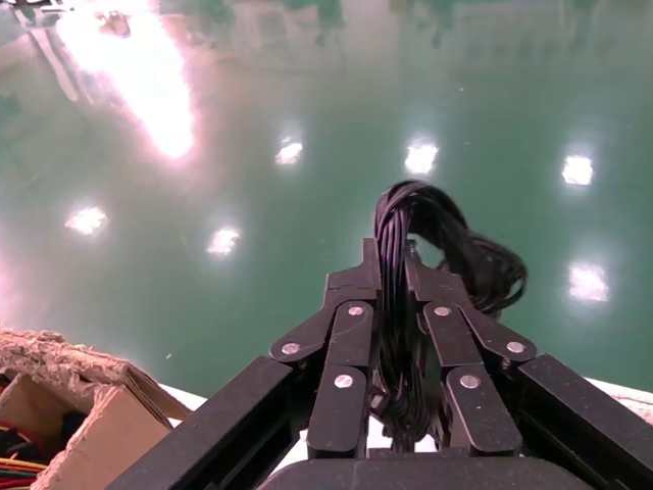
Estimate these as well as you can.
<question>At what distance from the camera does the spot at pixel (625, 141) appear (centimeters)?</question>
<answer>I'd estimate 43 centimeters.</answer>
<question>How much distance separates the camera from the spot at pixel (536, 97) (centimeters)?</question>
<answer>I'd say 51 centimeters.</answer>
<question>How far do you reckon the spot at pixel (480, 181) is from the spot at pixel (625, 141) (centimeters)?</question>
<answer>approx 17 centimeters</answer>
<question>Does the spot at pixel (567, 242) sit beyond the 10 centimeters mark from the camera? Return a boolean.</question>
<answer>true</answer>
